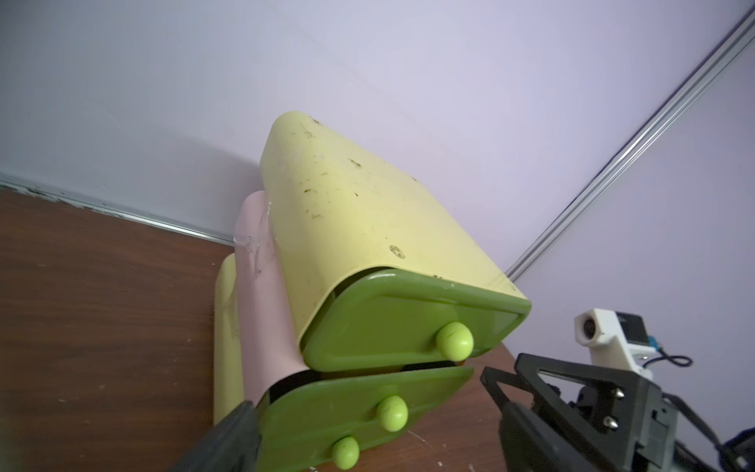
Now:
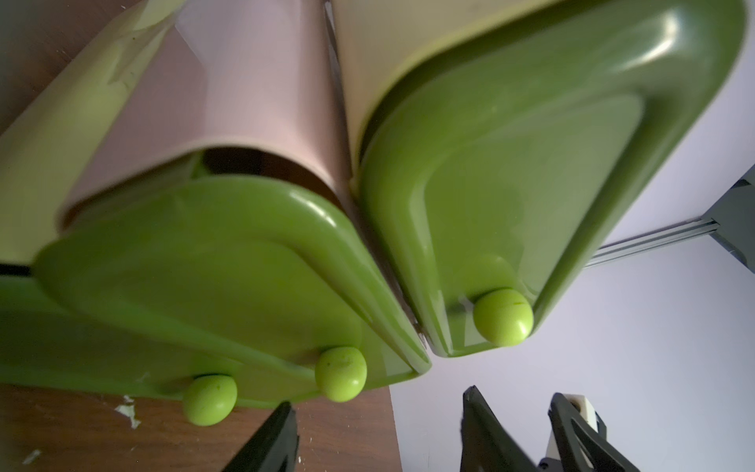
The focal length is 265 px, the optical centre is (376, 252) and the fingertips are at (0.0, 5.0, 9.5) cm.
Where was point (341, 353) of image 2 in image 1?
[383, 404]
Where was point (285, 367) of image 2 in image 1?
[366, 423]
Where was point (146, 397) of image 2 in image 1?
[319, 464]
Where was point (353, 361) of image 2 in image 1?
[391, 406]
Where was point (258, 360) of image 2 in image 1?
[349, 427]
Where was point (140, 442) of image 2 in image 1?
out of view
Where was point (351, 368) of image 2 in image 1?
[392, 410]
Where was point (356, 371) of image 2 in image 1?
[395, 410]
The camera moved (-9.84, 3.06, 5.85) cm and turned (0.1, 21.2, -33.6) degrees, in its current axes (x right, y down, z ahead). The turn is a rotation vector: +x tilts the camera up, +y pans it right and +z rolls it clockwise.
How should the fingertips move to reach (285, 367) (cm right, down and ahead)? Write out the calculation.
Same point in image 1: (366, 423)
Lens distortion: small, but non-square pixels can throw off triangulation
Depth by eye ≈ 12.8 cm
Right of the camera ≈ -4.4 cm
Down from the camera ≈ 5.2 cm
From the fingertips = (right, down, depth) − fingertips = (-4.4, 5.2, 12.8) − (0.0, 5.0, 9.5) = (-4.4, 0.2, 3.3) cm
Would the fingertips close on that exact spot? no
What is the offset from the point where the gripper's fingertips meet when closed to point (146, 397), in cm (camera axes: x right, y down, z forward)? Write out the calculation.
Same point in image 1: (319, 464)
Lens distortion: small, but non-square pixels can throw off triangulation
Depth by eye ≈ 14.1 cm
Right of the camera ≈ -12.3 cm
Down from the camera ≈ 7.2 cm
From the fingertips = (right, down, depth) − fingertips = (-12.3, 7.2, 14.1) − (0.0, 5.0, 9.5) = (-12.3, 2.2, 4.6) cm
Would the fingertips close on that exact spot? no
